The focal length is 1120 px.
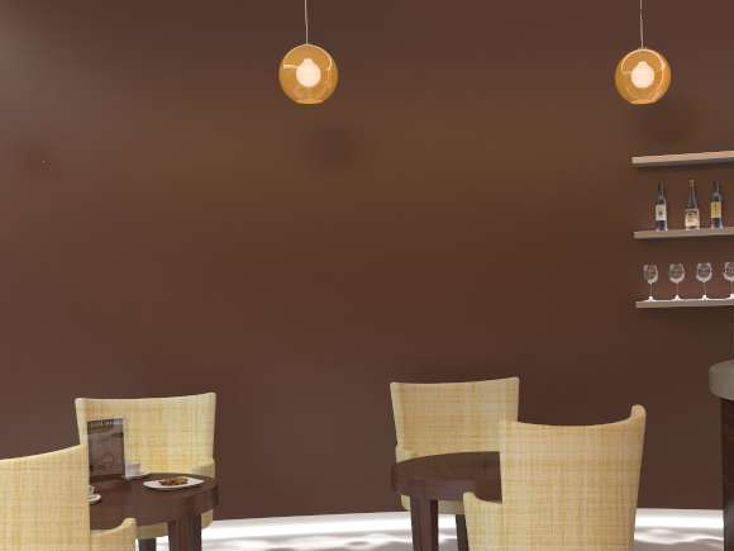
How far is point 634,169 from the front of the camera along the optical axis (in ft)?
22.8

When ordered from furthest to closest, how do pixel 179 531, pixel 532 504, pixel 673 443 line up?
pixel 673 443 > pixel 179 531 > pixel 532 504

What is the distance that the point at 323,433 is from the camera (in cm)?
719

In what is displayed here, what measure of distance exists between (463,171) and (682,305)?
5.32ft

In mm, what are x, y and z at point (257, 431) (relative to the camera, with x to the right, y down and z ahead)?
(-697, 996, 7187)

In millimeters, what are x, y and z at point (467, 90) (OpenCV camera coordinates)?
(640, -1167, 7162)

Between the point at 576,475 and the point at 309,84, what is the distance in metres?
2.49

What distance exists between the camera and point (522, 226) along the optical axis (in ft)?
23.3

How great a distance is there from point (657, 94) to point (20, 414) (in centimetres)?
426

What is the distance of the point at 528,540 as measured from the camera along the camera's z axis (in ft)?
14.0

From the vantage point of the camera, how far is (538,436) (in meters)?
4.21

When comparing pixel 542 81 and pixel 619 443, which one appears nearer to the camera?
pixel 619 443

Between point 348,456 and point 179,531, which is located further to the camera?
point 348,456

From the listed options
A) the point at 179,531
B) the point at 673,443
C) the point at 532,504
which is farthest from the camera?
the point at 673,443

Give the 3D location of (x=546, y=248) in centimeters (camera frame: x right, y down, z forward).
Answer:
(114, -17, 708)

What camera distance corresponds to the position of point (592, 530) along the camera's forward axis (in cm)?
426

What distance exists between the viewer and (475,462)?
5.39 m

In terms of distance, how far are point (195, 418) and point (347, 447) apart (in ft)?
4.59

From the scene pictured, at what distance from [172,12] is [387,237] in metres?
1.93

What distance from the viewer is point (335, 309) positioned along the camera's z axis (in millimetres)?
7205

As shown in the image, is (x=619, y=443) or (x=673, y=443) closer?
(x=619, y=443)

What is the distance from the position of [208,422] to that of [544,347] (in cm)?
227

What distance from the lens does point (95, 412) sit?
605 centimetres
